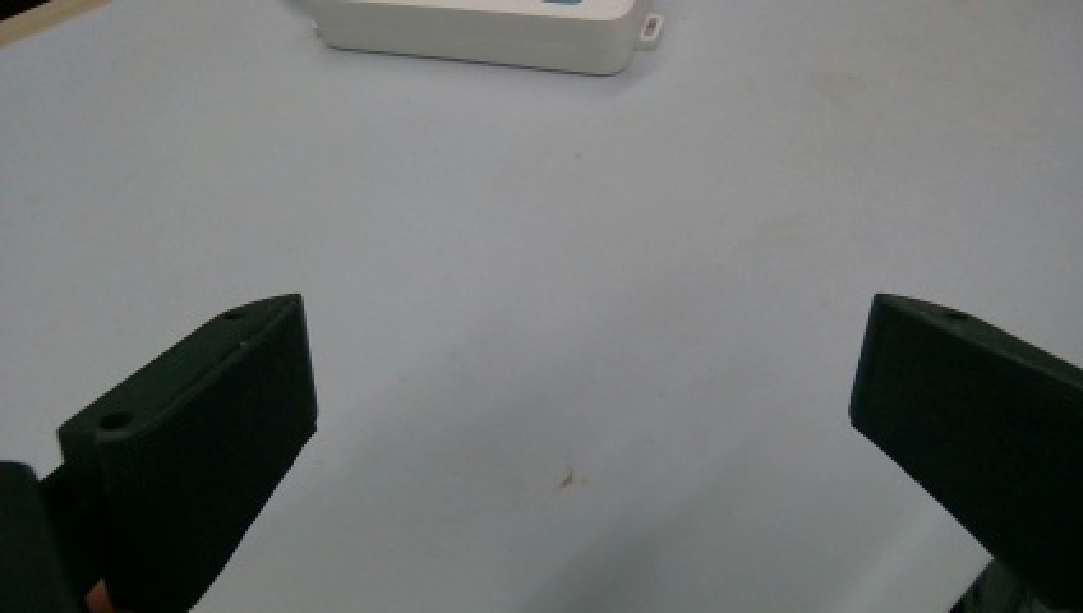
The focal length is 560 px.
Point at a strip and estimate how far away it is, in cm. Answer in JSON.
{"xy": [478, 31], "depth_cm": 25.4}
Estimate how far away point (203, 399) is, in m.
0.066
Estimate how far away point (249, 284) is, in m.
0.211
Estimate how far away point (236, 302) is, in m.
0.207
